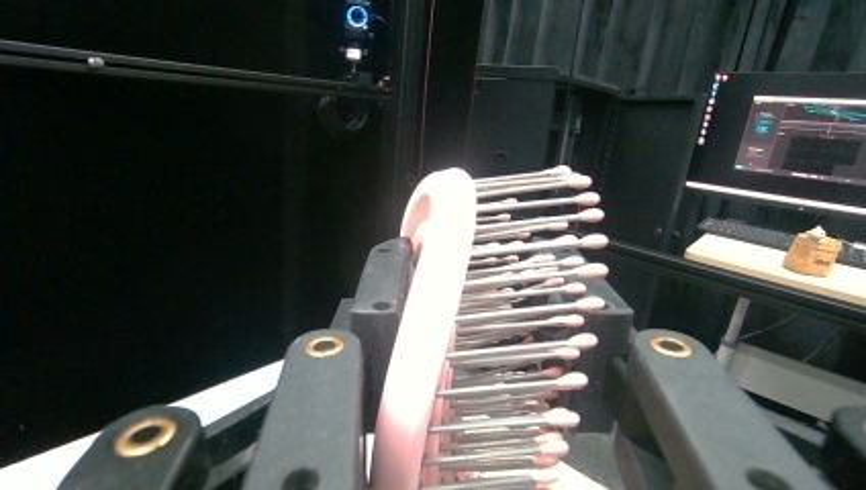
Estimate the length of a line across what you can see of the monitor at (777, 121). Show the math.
Actual size ≈ 36.2 cm
Endpoints: (775, 205), (779, 72)
Apparent size = √((779 - 775)² + (205 - 72)²) = 133 px
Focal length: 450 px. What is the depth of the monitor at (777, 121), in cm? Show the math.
Depth = focal length × actual size / apparent size = 450 × 36.2 / 133 = 122.5 cm
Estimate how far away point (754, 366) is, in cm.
137.3
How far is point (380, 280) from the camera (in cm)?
9.4
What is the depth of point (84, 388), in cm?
105.2
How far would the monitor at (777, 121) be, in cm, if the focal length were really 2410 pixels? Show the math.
Depth = focal length × actual size / apparent size = 2410 × 36.2 / 133 = 656.0 cm
